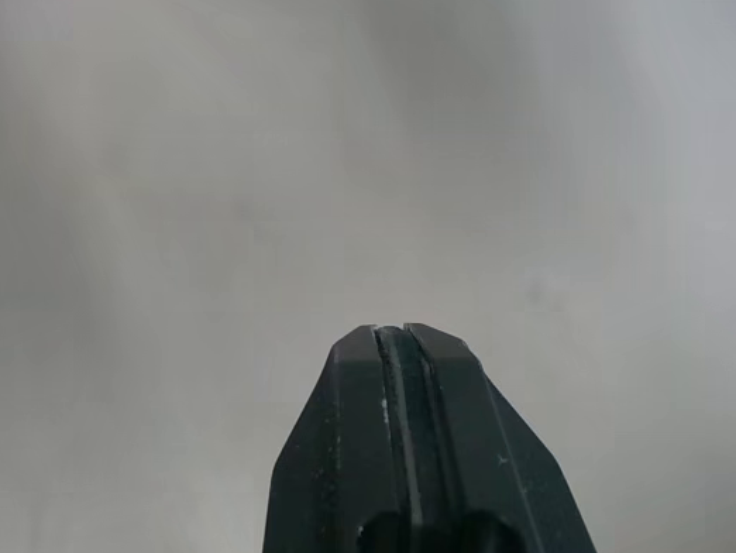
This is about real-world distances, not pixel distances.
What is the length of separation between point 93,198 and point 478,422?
15.1 centimetres

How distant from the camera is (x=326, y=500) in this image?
2.32 inches

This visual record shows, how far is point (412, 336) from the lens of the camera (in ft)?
0.270

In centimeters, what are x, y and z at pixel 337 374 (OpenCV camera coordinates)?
(-0.4, 1.3, 7.2)

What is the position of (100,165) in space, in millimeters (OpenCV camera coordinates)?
(-85, -35, 172)

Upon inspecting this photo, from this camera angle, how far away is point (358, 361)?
7.5 cm

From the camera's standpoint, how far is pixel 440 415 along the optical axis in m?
0.066

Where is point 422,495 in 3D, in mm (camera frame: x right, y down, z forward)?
(6, 24, 60)

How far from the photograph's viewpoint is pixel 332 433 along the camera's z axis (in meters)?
0.065

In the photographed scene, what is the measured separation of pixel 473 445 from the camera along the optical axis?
63 mm

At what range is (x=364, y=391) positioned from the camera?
0.070m

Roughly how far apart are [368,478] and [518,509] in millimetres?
16

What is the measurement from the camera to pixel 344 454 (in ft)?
0.201

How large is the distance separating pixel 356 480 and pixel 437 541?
11 mm

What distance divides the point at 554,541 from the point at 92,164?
6.66 inches

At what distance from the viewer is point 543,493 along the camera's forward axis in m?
0.061
